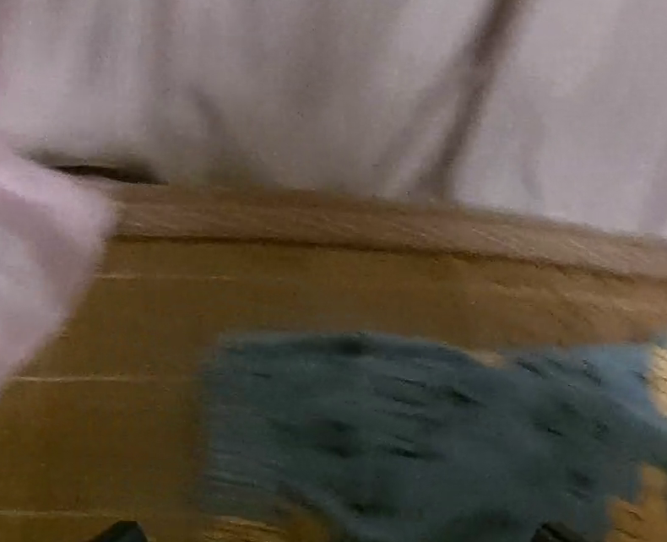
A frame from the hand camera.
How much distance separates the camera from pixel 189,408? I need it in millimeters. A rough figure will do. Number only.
245
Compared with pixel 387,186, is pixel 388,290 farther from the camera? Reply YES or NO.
NO
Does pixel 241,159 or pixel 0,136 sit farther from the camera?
pixel 241,159
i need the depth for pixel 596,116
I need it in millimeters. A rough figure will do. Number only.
375
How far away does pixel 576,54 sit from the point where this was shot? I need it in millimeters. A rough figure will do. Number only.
346
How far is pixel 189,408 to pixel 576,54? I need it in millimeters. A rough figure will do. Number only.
294
